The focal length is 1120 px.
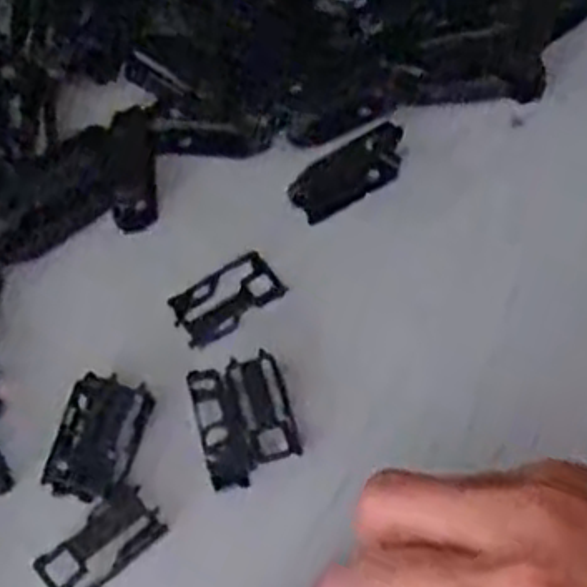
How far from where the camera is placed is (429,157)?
17.14 inches

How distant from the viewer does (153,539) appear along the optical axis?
0.370 m

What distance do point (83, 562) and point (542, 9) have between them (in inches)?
10.99

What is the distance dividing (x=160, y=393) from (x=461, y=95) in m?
0.169

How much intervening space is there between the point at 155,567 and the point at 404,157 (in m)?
0.179

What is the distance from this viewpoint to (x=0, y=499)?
0.384 m

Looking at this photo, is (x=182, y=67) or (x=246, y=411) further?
(x=182, y=67)

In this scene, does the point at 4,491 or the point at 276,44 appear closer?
the point at 4,491

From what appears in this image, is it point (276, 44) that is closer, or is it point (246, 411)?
point (246, 411)

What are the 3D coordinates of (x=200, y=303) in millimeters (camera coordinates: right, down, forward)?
(-34, 4, 410)

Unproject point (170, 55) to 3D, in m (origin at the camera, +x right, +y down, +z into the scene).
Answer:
(-0.048, -0.093, 0.441)

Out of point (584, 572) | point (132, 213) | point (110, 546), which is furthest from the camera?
point (132, 213)

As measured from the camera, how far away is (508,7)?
44.8 cm

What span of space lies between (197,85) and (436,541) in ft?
0.715

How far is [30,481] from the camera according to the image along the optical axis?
387mm

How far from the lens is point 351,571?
30.8 cm

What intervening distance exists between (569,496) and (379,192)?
17.5 cm

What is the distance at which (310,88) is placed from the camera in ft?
1.444

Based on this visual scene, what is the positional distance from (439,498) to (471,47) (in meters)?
0.212

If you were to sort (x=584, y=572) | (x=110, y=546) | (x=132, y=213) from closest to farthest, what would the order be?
(x=584, y=572) → (x=110, y=546) → (x=132, y=213)

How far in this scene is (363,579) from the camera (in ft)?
0.992

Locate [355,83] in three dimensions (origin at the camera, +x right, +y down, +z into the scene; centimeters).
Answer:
(2.4, -8.3, 44.3)

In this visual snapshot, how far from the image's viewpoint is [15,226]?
431 mm
